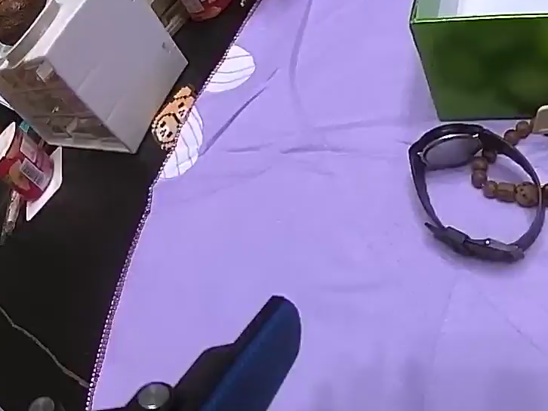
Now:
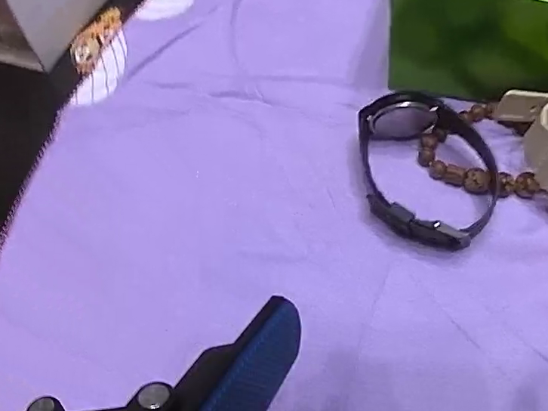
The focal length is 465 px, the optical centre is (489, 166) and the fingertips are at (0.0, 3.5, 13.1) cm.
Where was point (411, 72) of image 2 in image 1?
[460, 100]
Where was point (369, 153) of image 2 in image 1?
[427, 183]
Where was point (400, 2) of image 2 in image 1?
[430, 41]
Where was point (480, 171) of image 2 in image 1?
[528, 185]
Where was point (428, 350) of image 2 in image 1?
[492, 355]
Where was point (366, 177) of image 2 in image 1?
[423, 207]
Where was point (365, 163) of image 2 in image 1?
[423, 194]
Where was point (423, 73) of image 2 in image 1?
[471, 99]
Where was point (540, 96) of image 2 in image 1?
out of view
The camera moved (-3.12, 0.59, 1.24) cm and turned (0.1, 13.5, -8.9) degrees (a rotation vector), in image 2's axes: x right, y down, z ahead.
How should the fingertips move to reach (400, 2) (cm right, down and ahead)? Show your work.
Match in image 1: (430, 41)
Lens distortion: small
With the camera's turn undone = (430, 41) rotated by (-0.1, -13.5, 8.9) degrees = (335, 18)
Disparity in x = 335 - 400 = -65 px
Pixels from centre = 335 - 489 = -154 px
Depth = (focal length × move right - pixels from centre × move ahead) / disparity = (465 × (-3.12) - (-154) × 1.24) / (-65) = (-1450.8 - (-190.96)) / (-65) = -1259.84 / (-65) = 19.4 cm
Right of the camera ≈ -3.9 cm
Down from the camera ≈ -7.2 cm
From the fingertips = (right, down, depth) - fingertips = (-3.9, -7.2, 19.4) - (0.0, 3.5, 13.1) = (-3.9, -10.7, 6.3) cm
Is that point where the fingertips would close? no
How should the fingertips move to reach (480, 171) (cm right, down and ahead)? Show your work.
Match in image 1: (528, 185)
Lens distortion: small
With the camera's turn undone = (528, 185) rotated by (-0.1, -13.5, 8.9) degrees = (415, 183)
Disparity in x = 415 - 480 = -65 px
Pixels from centre = 415 - 489 = -74 px
Depth = (focal length × move right - pixels from centre × move ahead) / disparity = (465 × (-3.12) - (-74) × 1.24) / (-65) = (-1450.8 - (-91.76)) / (-65) = -1359.04 / (-65) = 20.9 cm
Right of the camera = (x - centre x) × depth / focal length = (480 - 489) × 20.9 / 465 = -0.4 cm
Down from the camera = (y - centre y) × depth / focal length = (171 - 166) × 20.9 / 465 = 0.2 cm
From the fingertips = (right, down, depth) - fingertips = (-0.4, 0.2, 20.9) - (0.0, 3.5, 13.1) = (-0.4, -3.3, 7.8) cm
Is that point where the fingertips would close? no
